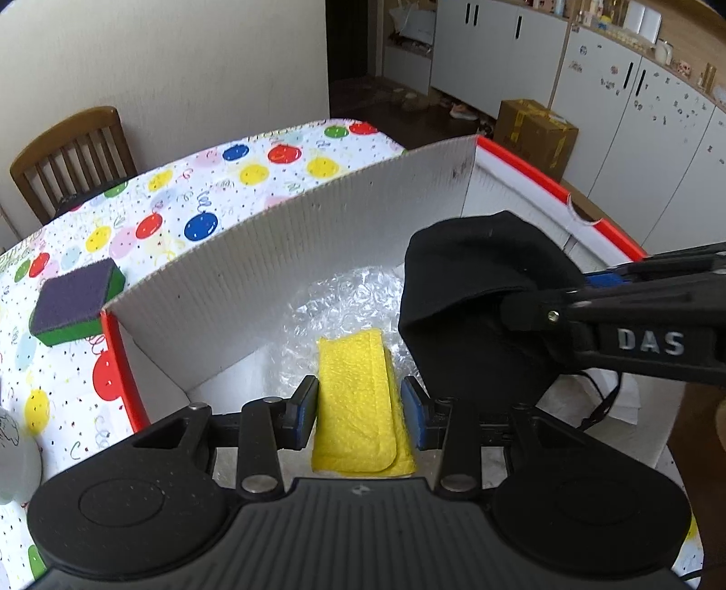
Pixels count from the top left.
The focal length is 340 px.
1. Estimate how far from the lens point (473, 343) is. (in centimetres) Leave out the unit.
15.5
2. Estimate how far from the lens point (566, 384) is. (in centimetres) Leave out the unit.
14.8
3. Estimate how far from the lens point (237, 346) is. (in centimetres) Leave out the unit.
21.2
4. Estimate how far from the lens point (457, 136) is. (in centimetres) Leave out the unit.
188.1
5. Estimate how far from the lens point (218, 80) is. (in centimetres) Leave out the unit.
81.6
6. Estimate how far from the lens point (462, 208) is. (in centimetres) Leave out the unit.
27.6
